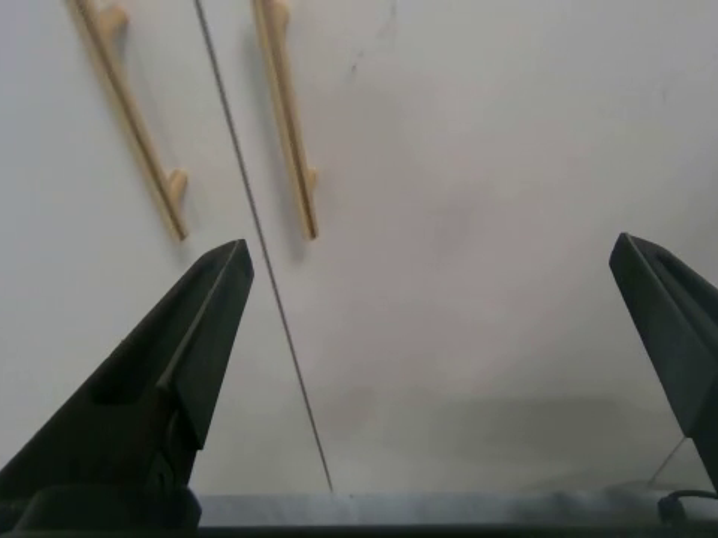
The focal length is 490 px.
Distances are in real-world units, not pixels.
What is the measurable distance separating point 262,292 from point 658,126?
0.26 meters

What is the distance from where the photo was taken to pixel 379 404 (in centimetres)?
44.4

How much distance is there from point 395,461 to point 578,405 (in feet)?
0.68

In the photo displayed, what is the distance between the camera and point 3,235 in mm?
305

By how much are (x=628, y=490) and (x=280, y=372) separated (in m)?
0.58

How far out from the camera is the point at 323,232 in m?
0.30

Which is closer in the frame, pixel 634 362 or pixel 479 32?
pixel 479 32

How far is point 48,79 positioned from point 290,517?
0.66 m

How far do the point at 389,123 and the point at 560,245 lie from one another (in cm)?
14.0

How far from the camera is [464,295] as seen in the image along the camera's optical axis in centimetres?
33.6

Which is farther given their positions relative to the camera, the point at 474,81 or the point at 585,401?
the point at 585,401

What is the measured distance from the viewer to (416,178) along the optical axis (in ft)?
0.89

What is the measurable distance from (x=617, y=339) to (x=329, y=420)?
0.27 m

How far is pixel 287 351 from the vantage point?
38.7 cm

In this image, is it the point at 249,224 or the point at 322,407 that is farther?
the point at 322,407

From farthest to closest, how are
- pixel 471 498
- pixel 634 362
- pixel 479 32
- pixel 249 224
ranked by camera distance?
pixel 471 498, pixel 634 362, pixel 249 224, pixel 479 32

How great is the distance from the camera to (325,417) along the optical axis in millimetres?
462

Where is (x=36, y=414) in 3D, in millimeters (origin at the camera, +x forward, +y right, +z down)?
(455, -292, 133)

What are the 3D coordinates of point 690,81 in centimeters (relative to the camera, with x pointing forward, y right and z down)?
(22.4, 16.5, -9.4)

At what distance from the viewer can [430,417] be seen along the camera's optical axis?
1.513 ft

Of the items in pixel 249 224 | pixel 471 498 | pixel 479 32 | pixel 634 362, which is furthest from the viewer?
pixel 471 498

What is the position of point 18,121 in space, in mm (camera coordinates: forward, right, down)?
(252, -170, -74)

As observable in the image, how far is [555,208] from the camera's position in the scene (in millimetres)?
281
